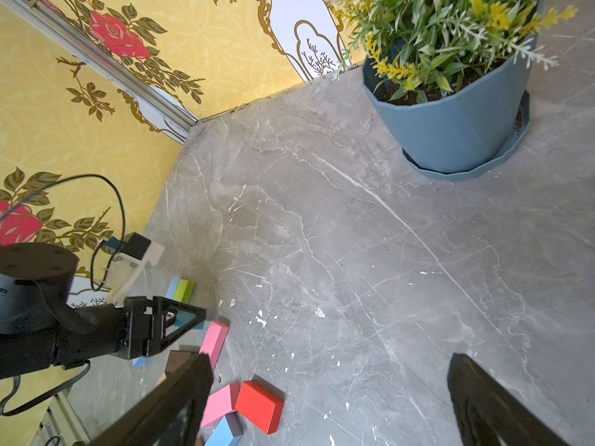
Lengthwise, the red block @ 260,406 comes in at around 6.0 centimeters.
